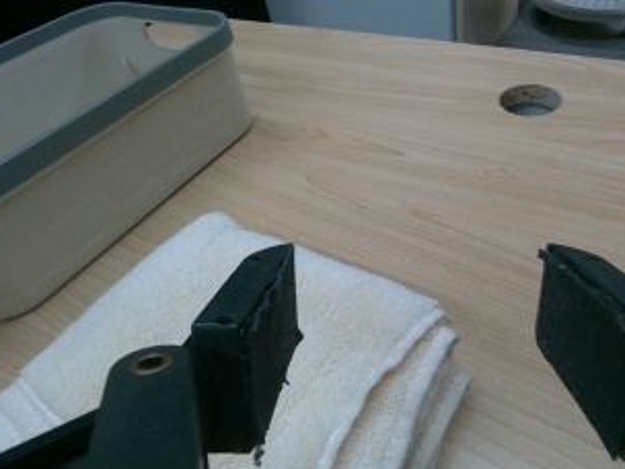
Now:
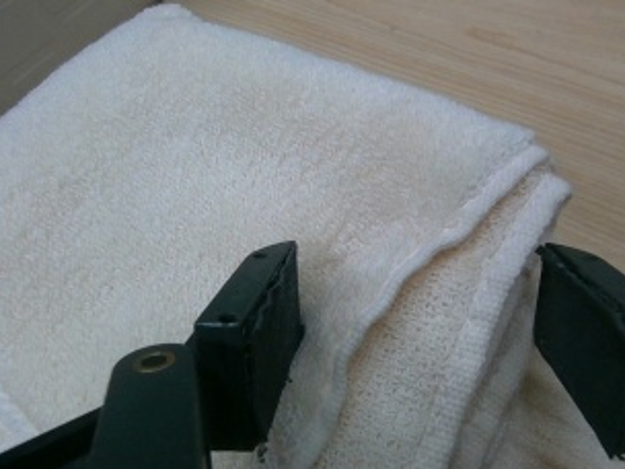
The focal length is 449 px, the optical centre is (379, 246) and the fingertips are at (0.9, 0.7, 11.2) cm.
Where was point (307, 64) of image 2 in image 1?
[306, 261]
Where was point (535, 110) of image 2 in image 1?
[454, 270]
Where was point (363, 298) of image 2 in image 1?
[346, 403]
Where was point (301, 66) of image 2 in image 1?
[302, 262]
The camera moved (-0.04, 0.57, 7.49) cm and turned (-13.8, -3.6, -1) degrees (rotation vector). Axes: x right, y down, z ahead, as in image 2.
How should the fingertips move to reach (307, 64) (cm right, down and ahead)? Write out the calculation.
In image 1: (306, 261)
Lens distortion: small
Without the rotation = (306, 261) rotated by (13.8, 3.6, 1) degrees = (334, 151)
Parallax in y = 151 - 64 = 87 px
Pixels from centre = 151 - 246 = -95 px
Depth = (focal length * move down - pixels from centre * move ahead) / parallax = (449 * 0.57 - (-95) * 7.49) / 87 = (255.93 - (-711.55)) / 87 = 967.48 / 87 = 11.1 cm
Right of the camera = (x - centre x) * depth / focal length = (307 - 379) * 11.1 / 449 = -1.8 cm
Down from the camera = (y - centre y) * depth / focal length = (64 - 246) * 11.1 / 449 = -4.5 cm
Offset = (right, down, depth) - fingertips = (-1.8, -4.5, 11.1) - (0.9, 0.7, 11.2) = (-2.7, -5.2, -0.1) cm
Between the fingers? no
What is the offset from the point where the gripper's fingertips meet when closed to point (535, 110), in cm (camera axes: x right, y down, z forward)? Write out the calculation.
In image 1: (454, 270)
Lens distortion: small
Without the rotation = (454, 270) rotated by (13.8, 3.6, 1) degrees = (485, 162)
Parallax in y = 162 - 110 = 52 px
Pixels from centre = 162 - 246 = -84 px
Depth = (focal length * move down - pixels from centre * move ahead) / parallax = (449 * 0.57 - (-84) * 7.49) / 52 = (255.93 - (-629.16)) / 52 = 885.09 / 52 = 17.0 cm
Right of the camera = (x - centre x) * depth / focal length = (535 - 379) * 17.0 / 449 = 5.9 cm
Down from the camera = (y - centre y) * depth / focal length = (110 - 246) * 17.0 / 449 = -5.1 cm
Offset = (right, down, depth) - fingertips = (5.9, -5.1, 17.0) - (0.9, 0.7, 11.2) = (5.0, -5.8, 5.8) cm
Between the fingers? no
